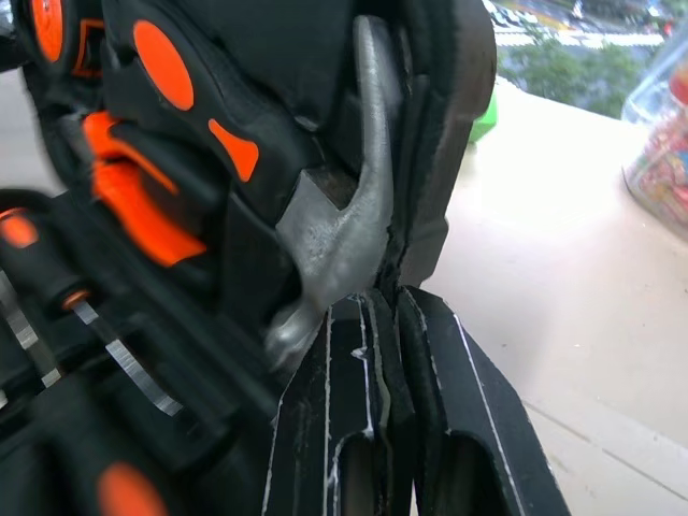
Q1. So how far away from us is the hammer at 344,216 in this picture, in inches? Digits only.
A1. 3.7

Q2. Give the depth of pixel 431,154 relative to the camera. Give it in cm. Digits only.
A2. 8.1

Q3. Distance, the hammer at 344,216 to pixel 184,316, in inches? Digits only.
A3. 3.4

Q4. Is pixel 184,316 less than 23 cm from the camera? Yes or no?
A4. yes

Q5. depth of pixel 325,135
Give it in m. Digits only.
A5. 0.102

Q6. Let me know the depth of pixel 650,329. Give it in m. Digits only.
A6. 0.214

